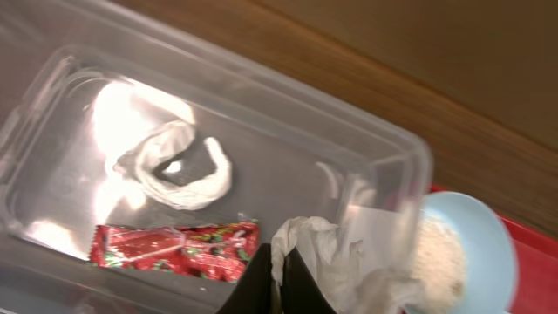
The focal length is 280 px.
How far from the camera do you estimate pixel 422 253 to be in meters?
0.273

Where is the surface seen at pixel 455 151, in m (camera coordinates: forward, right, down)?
(0.312, 0.196, -0.007)

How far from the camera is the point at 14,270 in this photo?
227 mm

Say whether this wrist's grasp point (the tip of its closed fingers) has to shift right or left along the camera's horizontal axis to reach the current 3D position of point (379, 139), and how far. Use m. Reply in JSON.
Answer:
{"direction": "right", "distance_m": 0.073}

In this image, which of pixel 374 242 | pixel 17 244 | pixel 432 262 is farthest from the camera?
pixel 432 262

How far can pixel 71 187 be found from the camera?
0.243 m

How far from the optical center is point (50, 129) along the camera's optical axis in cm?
24.6

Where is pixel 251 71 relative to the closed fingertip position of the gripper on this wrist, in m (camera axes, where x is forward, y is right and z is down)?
(0.086, -0.017, -0.089)

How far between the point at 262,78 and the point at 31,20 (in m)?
0.185

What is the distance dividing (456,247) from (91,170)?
35.0 centimetres

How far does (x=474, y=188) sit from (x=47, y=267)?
417 mm

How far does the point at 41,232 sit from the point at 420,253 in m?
0.339

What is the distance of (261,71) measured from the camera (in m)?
0.181

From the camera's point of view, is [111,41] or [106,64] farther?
[106,64]

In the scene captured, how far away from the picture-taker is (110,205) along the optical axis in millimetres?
244

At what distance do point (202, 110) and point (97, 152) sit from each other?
10.0 cm

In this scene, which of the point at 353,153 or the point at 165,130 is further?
the point at 353,153

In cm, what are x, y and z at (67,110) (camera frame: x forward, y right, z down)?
(25.1, -19.0, -4.3)

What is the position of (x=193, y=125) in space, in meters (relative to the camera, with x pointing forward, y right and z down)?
(0.263, -0.079, -0.031)

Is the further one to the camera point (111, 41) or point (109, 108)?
point (109, 108)

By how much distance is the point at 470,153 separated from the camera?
0.314m

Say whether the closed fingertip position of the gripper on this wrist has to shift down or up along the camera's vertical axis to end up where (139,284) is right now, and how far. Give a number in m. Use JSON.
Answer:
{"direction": "down", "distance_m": 0.073}

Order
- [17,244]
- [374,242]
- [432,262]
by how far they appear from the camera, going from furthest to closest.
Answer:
[432,262] > [17,244] > [374,242]

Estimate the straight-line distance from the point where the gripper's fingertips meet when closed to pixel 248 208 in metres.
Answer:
0.169

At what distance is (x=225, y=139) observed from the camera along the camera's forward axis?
265 millimetres

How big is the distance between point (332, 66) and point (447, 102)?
14.0 centimetres

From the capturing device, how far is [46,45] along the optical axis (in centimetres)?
24.0
